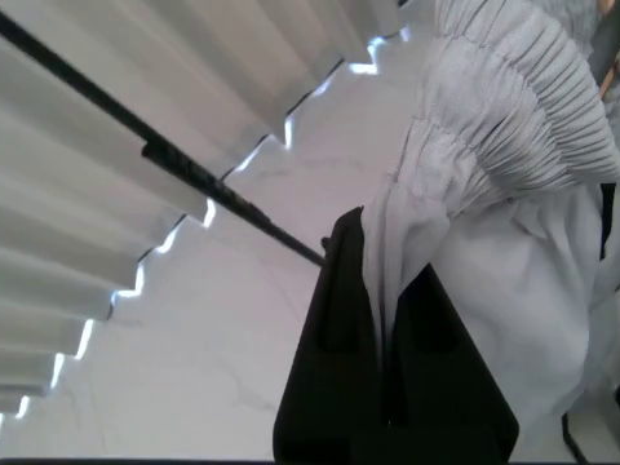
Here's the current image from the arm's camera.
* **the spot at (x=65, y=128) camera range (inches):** 45.6
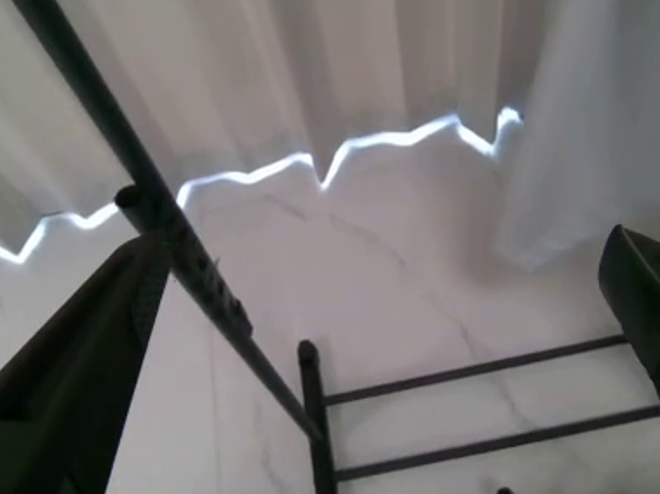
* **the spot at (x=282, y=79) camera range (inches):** 47.6
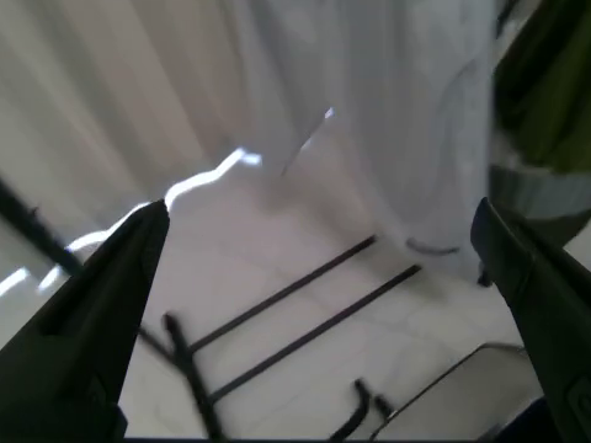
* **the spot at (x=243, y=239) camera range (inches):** 47.8
